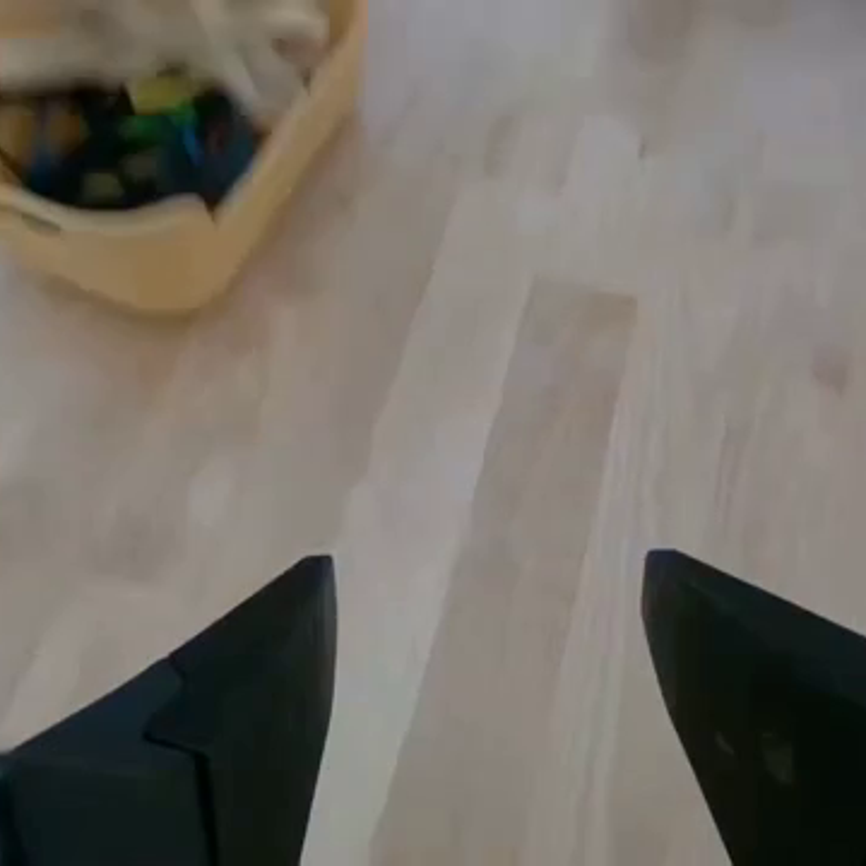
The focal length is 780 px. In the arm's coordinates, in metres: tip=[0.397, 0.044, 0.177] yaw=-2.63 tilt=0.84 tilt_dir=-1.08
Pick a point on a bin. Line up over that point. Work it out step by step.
Bin: at (152, 256)
Spot straight below the gripper: (435, 740)
Error right in the image: about -0.106 m
Error up in the image: about 0.166 m
Image right, in the arm's axes = (cos(yaw), sin(yaw)) = (cos(-2.63), sin(-2.63)) = (-0.872, -0.490)
Image up, in the arm's axes = (-sin(yaw), cos(yaw)) = (0.490, -0.872)
Move = error right * image right + error up * image up = -0.106 * (-0.872, -0.490) + 0.166 * (0.490, -0.872) = (0.174, -0.093) m
New position = tip + move = (0.397, 0.044) + (0.174, -0.093) = (0.571, -0.049) m
Length of the move = sqrt(0.174^2 + (-0.093)^2) = 0.197 m
Lined up before moving (within 0.02 m)? 0.197 >= 0.02, so no
